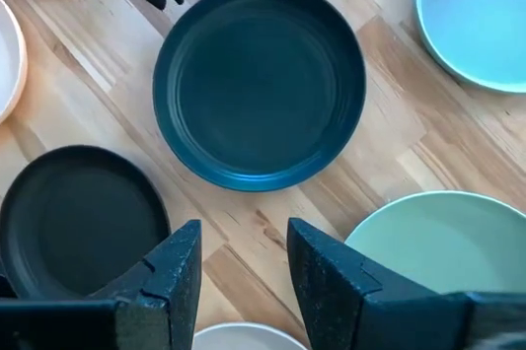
| required end effector move to reach the pale green plate @ [443, 236] | 0.20 m right, 0.10 m down, 0.16 m forward |
| required lateral move for the pale blue-grey plate @ [472, 29] | right |
| the pale blue-grey plate @ [472, 29] distance along gripper axis | 0.23 m |
| EE-frame vertical error the pale blue-grey plate @ [472, 29] | 0.08 m up |
